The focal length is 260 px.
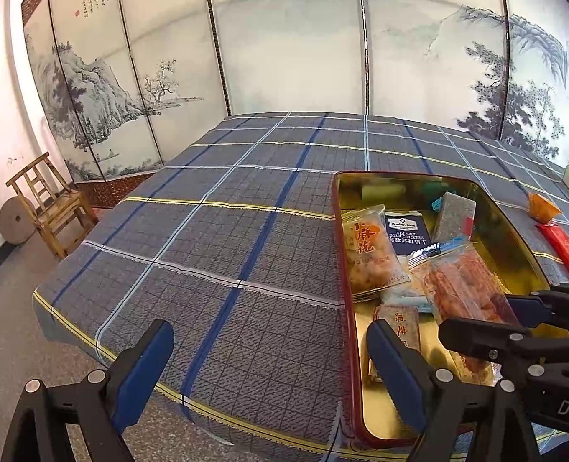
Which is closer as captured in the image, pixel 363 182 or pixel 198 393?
pixel 198 393

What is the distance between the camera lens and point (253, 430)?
0.124m

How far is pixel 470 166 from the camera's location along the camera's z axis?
0.378 metres

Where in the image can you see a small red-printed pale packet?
(397, 326)

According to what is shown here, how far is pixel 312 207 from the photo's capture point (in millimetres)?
292

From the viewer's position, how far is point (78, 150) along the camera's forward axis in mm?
1204

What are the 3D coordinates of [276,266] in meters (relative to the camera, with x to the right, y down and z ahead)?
(-0.007, 0.031, 0.225)

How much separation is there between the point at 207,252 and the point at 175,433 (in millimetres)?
706

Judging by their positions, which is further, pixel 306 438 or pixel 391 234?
pixel 391 234

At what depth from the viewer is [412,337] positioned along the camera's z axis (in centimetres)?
13.5

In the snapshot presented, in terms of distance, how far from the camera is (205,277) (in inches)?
8.67

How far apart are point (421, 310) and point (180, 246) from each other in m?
0.236

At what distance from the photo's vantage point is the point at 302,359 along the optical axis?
6.16 inches

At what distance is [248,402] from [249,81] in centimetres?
91.1

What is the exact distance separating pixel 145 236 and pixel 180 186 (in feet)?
0.397

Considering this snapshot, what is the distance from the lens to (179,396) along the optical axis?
13.8 centimetres

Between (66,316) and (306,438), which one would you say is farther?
(66,316)

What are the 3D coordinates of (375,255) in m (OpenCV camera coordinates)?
(0.068, 0.017, 0.184)
